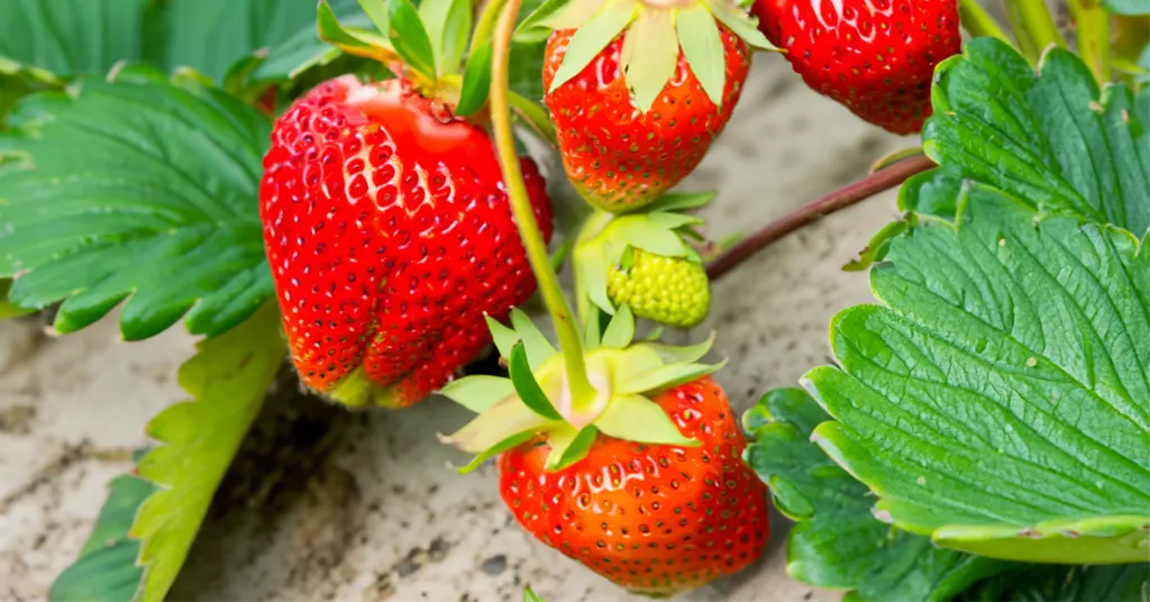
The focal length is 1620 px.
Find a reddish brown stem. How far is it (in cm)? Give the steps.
Position in the image: (818, 212)
Edge pixels: (708, 267), (928, 158)
Apparent span = √((928 − 708)² + (267 − 158)²) = 246 px
Real span ≈ 3.7 cm
Depth = focal length × real span ÷ apparent span = 1620 × 3.7 ÷ 246 = 24.4 cm
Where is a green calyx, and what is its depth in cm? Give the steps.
Position in the image: (553, 397)
Edge pixels: (439, 437), (720, 366)
Apparent span = √((720 − 439)² + (437 − 366)²) = 290 px
Real span ≈ 3.9 cm
Depth = focal length × real span ÷ apparent span = 1620 × 3.9 ÷ 290 = 21.8 cm
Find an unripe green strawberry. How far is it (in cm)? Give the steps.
Position in the image: (662, 289)
Edge pixels: (608, 275), (710, 301)
Apparent span = √((710 − 608)² + (301 − 275)²) = 105 px
Real span ≈ 1.5 cm
Depth = focal length × real span ÷ apparent span = 1620 × 1.5 ÷ 105 = 23.1 cm
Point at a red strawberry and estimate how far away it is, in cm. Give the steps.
Position in the image: (389, 239)
Edge pixels: (368, 85), (410, 403)
Apparent span = √((410 − 368)² + (403 − 85)²) = 321 px
Real span ≈ 4.5 cm
Depth = focal length × real span ÷ apparent span = 1620 × 4.5 ÷ 321 = 22.7 cm
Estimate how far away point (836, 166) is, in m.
0.289
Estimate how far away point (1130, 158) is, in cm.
22.6
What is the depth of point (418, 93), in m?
0.230
